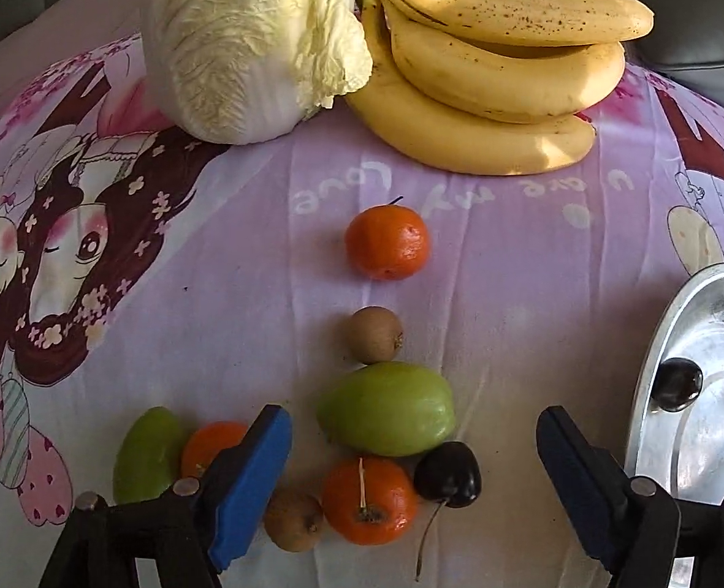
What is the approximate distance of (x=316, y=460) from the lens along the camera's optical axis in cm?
15.0

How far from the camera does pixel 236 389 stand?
0.16 meters

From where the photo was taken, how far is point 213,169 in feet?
0.69

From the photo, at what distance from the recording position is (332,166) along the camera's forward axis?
0.661 ft

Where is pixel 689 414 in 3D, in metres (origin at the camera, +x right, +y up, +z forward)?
(0.184, -0.068, 0.144)

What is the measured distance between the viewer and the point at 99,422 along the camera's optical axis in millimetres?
157

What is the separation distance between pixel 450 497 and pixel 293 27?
201mm

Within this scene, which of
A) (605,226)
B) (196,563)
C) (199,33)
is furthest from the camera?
(605,226)

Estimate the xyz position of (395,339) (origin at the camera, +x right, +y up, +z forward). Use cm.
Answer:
(1.3, -1.9, 15.3)

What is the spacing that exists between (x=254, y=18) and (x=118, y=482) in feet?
0.65

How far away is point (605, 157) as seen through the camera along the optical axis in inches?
8.24

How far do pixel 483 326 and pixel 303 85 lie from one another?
0.487 feet

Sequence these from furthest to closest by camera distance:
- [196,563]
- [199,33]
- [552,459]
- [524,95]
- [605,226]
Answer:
1. [605,226]
2. [524,95]
3. [199,33]
4. [552,459]
5. [196,563]

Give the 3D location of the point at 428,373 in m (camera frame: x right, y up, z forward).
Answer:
(0.025, -0.030, 0.139)

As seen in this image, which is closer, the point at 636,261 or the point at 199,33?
the point at 199,33

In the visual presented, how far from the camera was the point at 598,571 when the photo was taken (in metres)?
0.12

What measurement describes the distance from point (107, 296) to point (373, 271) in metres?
0.16

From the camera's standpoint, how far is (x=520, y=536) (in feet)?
0.43

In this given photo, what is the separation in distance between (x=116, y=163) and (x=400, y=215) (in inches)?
8.41

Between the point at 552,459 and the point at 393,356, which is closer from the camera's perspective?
the point at 552,459

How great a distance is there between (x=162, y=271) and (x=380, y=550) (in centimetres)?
17.6

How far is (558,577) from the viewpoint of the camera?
12.0 cm

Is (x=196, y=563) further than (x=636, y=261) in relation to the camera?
No
